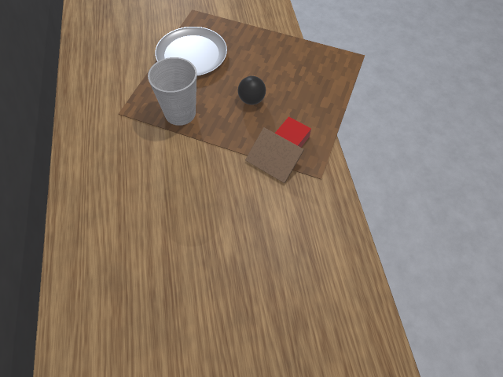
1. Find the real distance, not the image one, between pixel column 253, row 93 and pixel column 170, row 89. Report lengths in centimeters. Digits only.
16.5
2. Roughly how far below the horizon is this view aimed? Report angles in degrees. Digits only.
59
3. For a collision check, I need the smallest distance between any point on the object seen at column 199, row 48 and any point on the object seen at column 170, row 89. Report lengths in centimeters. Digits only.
5.8
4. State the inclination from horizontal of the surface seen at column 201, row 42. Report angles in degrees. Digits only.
0
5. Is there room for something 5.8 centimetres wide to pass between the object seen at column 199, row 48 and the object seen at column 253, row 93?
Yes.
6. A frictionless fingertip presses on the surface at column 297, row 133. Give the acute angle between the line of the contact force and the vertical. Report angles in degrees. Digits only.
0
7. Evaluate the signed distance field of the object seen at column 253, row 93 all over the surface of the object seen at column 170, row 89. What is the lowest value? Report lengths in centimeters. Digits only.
8.5
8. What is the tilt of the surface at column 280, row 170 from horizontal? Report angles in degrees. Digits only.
31
